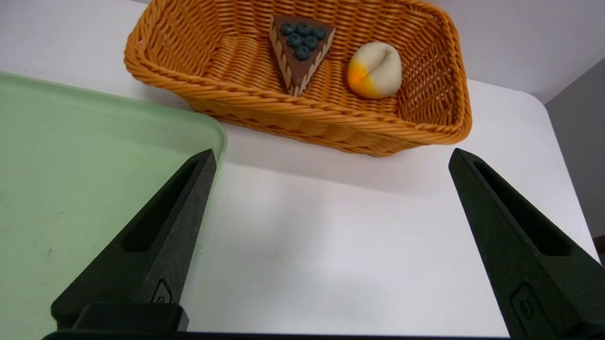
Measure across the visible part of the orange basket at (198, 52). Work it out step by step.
True size: about 28.5 cm
Opposite edges: (135, 78), (465, 78)
Apparent size = 465 - 135 = 330 px
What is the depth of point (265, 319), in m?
0.242
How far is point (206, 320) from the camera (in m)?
0.235
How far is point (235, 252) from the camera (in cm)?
26.4
